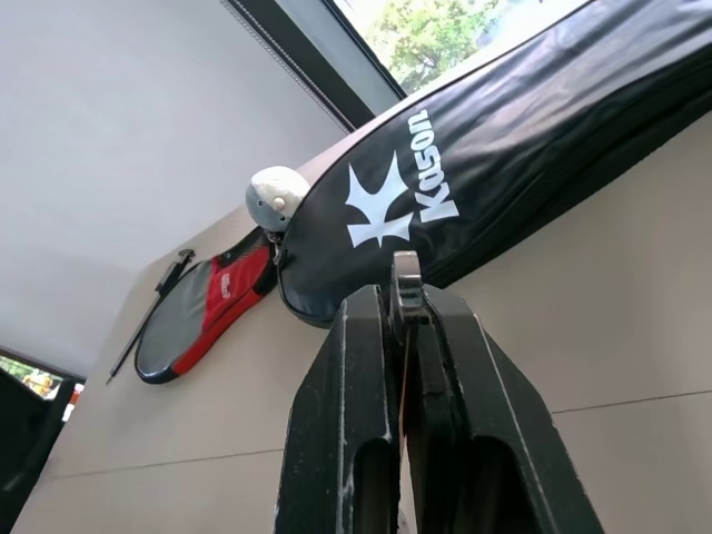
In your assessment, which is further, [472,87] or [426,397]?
[472,87]

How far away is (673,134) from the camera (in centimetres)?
24.4

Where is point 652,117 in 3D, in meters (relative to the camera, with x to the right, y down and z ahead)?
(0.166, -0.082, 0.238)

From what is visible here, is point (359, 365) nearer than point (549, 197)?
Yes

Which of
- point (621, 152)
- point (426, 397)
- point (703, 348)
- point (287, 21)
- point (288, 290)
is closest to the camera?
point (426, 397)

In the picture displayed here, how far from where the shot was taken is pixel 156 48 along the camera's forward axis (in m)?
0.79

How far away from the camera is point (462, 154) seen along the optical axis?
0.31 meters

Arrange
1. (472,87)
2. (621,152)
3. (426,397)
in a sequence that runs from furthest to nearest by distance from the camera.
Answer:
(472,87), (621,152), (426,397)

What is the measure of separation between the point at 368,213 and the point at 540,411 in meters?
0.32

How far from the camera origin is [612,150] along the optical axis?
25.0 centimetres

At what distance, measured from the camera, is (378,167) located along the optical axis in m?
0.40

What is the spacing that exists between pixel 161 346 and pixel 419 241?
40.0cm

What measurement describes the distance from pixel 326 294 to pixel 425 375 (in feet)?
0.98

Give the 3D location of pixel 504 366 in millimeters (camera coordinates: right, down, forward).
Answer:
(23, 15, 66)

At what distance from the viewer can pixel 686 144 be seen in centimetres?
24.2

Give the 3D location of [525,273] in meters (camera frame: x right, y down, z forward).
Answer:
(0.109, 0.004, 0.273)

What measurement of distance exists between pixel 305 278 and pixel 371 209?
0.09m

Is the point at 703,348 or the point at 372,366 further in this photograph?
the point at 703,348

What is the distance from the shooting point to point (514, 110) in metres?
0.29

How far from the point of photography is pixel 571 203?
0.877 ft

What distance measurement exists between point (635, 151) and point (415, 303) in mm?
244

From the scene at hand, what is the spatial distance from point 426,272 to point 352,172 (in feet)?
0.57

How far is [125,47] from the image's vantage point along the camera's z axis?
0.79 metres
